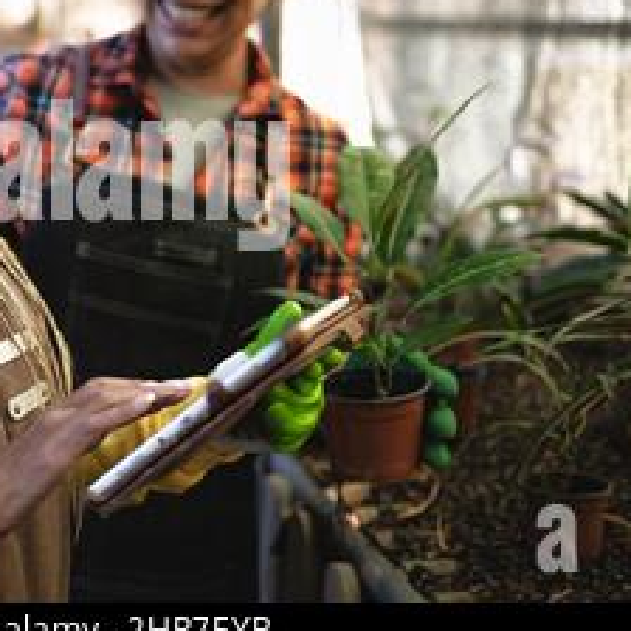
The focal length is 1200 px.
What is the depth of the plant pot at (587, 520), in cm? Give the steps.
Edges: (580, 473), (580, 568)
Actual size ≈ 13.6 cm
Size in pixels = 568 − 473 = 95 px
Depth = focal length × actual size / size in pixels = 1200 × 13.6 / 95 = 171.8 cm
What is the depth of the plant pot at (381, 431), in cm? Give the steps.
Edges: (362, 371), (362, 481)
Actual size ≈ 14.9 cm
Size in pixels = 481 − 371 = 110 px
Depth = focal length × actual size / size in pixels = 1200 × 14.9 / 110 = 162.5 cm
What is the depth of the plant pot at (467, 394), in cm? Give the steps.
Edges: (452, 343), (476, 430)
Actual size ≈ 15.2 cm
Size in pixels = √((476 − 452)² + (430 − 343)²) = 90 px
Depth = focal length × actual size / size in pixels = 1200 × 15.2 / 90 = 202.7 cm
